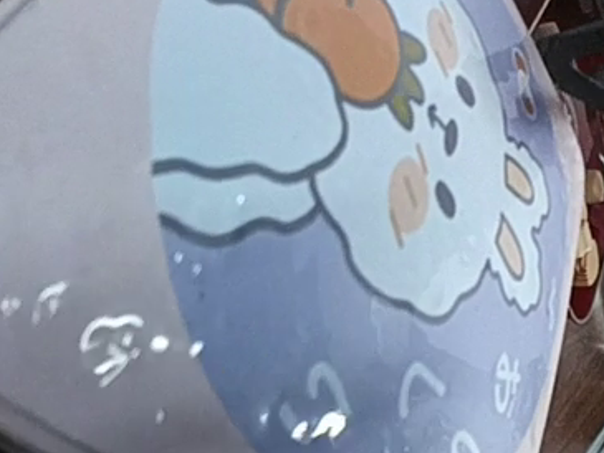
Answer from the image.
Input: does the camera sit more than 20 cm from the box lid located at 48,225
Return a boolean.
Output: false
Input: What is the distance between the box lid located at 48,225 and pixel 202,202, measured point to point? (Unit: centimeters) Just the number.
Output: 2.3
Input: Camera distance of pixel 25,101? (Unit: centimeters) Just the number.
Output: 6.5
